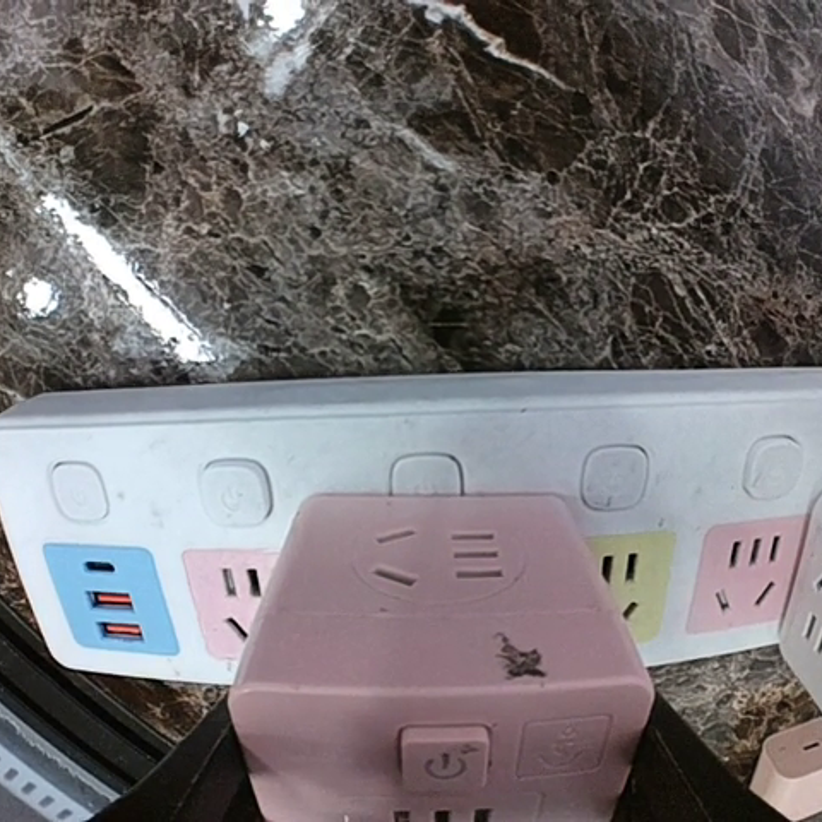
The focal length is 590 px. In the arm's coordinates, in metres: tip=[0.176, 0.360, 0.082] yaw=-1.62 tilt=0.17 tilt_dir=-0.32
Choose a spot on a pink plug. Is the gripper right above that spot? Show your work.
Pink plug: at (444, 668)
Where the gripper would land: (443, 710)
Gap right in the picture ~ 0.000 m
Gap up in the picture ~ 0.023 m
Picture right, in the arm's axes = (cos(yaw), sin(yaw)) = (cos(-1.62), sin(-1.62)) = (-0.049, -0.999)
Picture up, in the arm's axes = (-sin(yaw), cos(yaw)) = (0.999, -0.049)
Move = gap right * picture right + gap up * picture up = 0.000 * (-0.049, -0.999) + 0.023 * (0.999, -0.049) = (0.023, -0.001) m
New position = tip + move = (0.176, 0.360) + (0.023, -0.001) = (0.199, 0.359) m
Length of the move = sqrt(0.023**2 + (-0.001)**2) = 0.023 m
Lined up (within 0.02 m)? 0.023 >= 0.02, so no
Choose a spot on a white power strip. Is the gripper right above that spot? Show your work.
White power strip: at (690, 475)
Where the gripper would land: (443, 710)
Gap right in the picture ~ 0.060 m
Gap up in the picture ~ 0.027 m
Picture right, in the arm's axes = (cos(yaw), sin(yaw)) = (cos(-1.62), sin(-1.62)) = (-0.049, -0.999)
Picture up, in the arm's axes = (-sin(yaw), cos(yaw)) = (0.999, -0.049)
Move = gap right * picture right + gap up * picture up = 0.060 * (-0.049, -0.999) + 0.027 * (0.999, -0.049) = (0.024, -0.061) m
New position = tip + move = (0.176, 0.360) + (0.024, -0.061) = (0.200, 0.299) m
Length of the move = sqrt(0.024**2 + (-0.061)**2) = 0.066 m
Lined up (within 0.02 m)? 0.066 >= 0.02, so no
